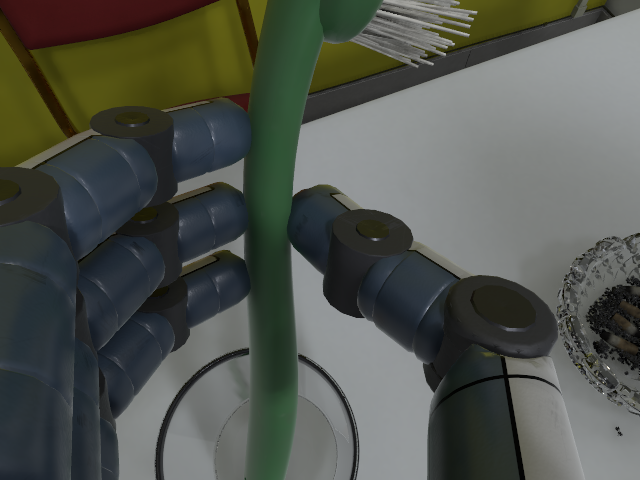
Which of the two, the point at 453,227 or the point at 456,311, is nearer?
the point at 456,311

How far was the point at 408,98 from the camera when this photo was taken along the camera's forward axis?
38.3 centimetres

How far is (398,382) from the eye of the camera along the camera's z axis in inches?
11.35

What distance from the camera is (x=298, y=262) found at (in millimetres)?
323

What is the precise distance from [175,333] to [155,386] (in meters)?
0.184

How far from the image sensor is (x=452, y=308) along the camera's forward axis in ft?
0.308

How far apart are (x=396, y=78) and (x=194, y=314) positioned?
1.327m

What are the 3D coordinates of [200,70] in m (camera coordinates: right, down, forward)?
(-0.269, -0.381, 1.091)

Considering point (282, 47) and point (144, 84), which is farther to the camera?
point (144, 84)

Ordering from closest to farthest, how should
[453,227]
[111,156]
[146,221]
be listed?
[111,156]
[146,221]
[453,227]

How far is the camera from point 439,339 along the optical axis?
0.320 ft

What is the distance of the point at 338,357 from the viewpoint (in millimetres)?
295

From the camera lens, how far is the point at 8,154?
1.098 metres

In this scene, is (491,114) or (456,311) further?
(491,114)

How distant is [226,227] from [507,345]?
7.1 centimetres

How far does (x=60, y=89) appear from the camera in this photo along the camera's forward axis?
39.49 inches

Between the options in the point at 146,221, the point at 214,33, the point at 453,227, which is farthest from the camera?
the point at 214,33

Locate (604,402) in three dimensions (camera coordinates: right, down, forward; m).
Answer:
(0.165, 0.094, 0.282)

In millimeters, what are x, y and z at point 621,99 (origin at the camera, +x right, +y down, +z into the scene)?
(236, -110, 380)

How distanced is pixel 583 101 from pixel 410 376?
0.259m

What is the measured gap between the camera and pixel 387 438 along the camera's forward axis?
0.902 feet

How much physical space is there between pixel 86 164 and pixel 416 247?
0.069 meters

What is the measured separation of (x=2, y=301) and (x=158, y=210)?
61 mm
